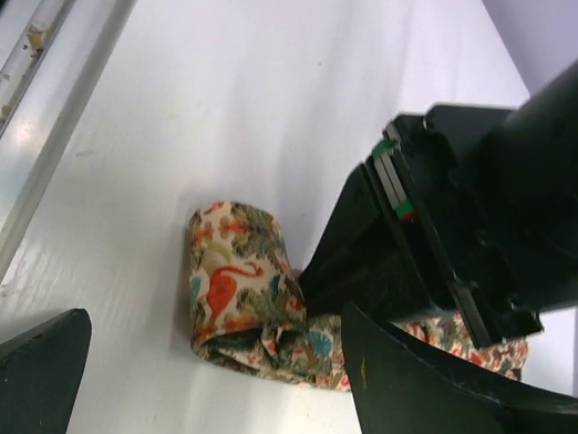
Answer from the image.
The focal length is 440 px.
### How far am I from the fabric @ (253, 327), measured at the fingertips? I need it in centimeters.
1.8

